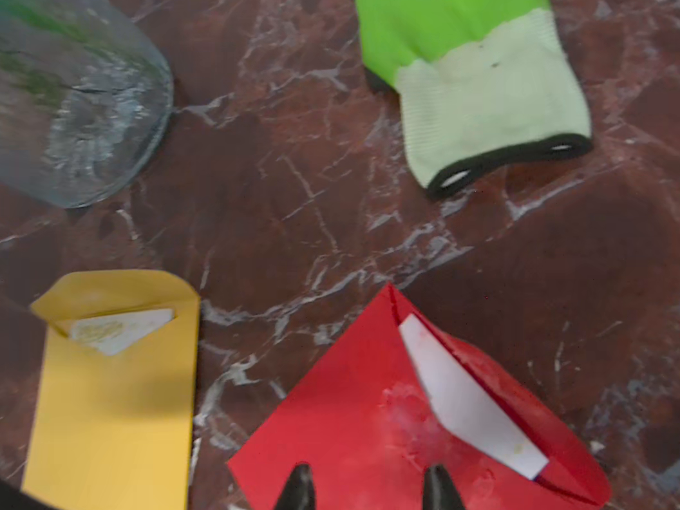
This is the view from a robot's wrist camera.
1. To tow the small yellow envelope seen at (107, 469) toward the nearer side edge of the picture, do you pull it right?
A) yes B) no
B
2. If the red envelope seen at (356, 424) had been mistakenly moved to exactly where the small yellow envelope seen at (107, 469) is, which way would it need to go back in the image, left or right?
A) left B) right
B
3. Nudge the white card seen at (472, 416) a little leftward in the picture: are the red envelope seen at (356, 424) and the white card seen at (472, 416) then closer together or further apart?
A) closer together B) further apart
A
